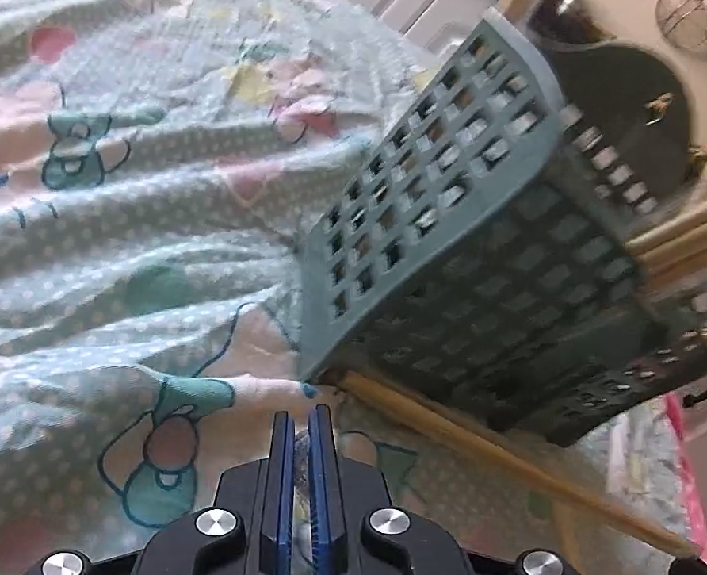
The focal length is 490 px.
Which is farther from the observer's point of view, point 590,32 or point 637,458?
point 590,32

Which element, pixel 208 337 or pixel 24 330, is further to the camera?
pixel 208 337

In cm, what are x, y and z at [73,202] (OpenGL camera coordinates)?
(-9.1, 2.9, -14.0)

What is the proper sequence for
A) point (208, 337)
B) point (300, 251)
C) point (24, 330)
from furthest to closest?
1. point (300, 251)
2. point (208, 337)
3. point (24, 330)

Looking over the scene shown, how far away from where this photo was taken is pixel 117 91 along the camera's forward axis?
185 mm

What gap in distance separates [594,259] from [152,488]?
0.137m

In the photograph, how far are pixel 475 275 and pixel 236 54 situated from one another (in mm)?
217

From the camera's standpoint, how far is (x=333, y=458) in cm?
10.0

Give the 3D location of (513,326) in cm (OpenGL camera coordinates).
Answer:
(5.3, -1.2, -15.5)

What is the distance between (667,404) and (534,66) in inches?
18.25

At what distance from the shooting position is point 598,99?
0.166 meters

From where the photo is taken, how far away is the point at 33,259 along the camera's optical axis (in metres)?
0.123

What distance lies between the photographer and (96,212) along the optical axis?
0.474 feet

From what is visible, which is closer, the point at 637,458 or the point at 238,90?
the point at 238,90

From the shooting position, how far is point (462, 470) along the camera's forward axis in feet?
0.617

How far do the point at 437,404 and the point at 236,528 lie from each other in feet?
0.437

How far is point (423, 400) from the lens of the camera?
0.616 feet

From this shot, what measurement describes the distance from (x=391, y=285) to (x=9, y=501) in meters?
0.115

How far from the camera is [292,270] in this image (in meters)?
0.192

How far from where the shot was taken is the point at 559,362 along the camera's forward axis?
0.184m

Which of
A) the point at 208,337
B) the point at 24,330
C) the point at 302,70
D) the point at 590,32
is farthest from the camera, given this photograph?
the point at 590,32

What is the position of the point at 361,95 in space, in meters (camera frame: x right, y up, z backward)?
(0.008, 0.138, -0.333)

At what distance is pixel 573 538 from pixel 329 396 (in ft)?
0.540
